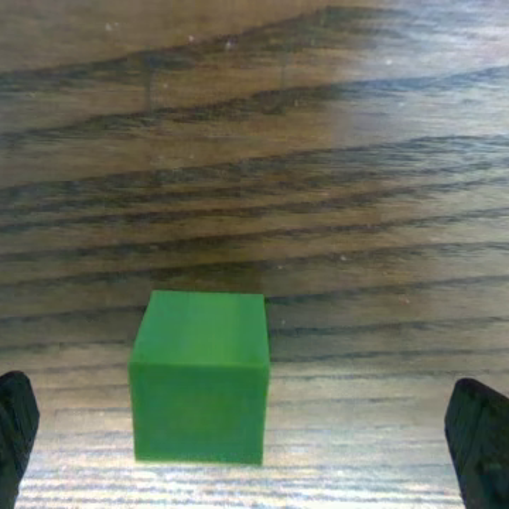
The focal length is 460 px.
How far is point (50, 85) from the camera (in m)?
0.09
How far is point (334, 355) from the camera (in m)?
0.11
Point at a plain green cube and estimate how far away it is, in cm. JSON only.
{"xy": [201, 347], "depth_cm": 8.9}
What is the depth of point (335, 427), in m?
0.12
